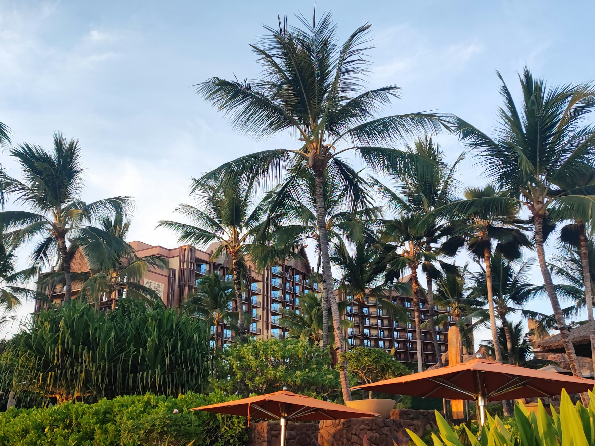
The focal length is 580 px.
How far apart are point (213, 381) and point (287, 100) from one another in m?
7.10

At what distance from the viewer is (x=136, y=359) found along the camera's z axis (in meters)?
12.6

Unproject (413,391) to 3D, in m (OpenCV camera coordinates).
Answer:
(1.59, 2.32, 8.04)

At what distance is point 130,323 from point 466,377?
8.11 m

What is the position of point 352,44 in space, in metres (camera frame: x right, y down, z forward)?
(1.33, -4.36, 14.18)

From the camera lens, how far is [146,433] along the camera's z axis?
29.6ft

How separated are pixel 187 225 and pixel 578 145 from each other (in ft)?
50.7

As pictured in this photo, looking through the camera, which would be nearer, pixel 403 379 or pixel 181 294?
pixel 403 379

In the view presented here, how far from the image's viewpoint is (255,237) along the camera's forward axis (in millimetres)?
20345

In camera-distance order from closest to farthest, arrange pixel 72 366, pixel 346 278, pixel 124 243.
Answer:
pixel 72 366
pixel 124 243
pixel 346 278

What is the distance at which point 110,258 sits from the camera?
20689 millimetres

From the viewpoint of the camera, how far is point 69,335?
1257cm

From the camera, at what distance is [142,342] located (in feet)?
42.0

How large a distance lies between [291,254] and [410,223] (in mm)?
5302

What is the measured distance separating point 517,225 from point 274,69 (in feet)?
44.0

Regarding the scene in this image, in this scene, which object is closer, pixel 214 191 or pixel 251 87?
pixel 251 87

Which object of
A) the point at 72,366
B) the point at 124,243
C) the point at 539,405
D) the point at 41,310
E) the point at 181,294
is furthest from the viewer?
the point at 181,294

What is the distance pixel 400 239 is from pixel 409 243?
1.35 ft

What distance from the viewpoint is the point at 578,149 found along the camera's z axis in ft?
56.3

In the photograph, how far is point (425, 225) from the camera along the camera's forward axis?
66.2ft

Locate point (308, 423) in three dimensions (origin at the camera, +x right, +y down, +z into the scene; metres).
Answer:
(0.21, 3.65, 10.56)

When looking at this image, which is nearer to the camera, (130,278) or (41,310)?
(41,310)

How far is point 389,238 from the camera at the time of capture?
85.6 ft
